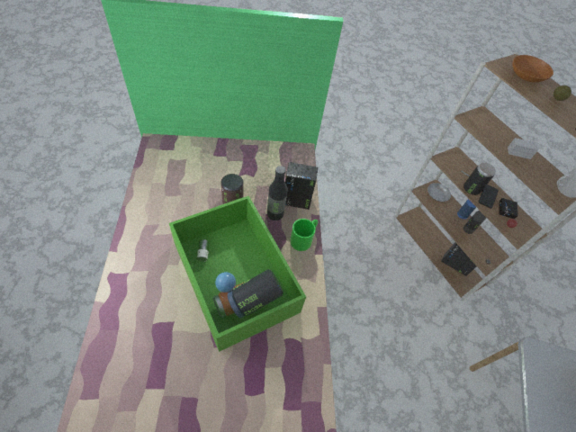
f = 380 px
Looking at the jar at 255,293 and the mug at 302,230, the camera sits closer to the jar.
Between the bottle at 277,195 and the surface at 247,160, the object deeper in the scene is the surface at 247,160.
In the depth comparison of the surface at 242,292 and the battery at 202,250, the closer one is the surface at 242,292.
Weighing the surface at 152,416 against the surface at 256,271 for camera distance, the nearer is the surface at 152,416.
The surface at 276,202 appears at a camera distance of 1.24 m.
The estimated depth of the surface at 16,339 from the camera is 1.83 m.
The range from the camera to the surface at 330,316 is 2.05 m.
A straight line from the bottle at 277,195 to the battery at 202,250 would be 0.29 m long.
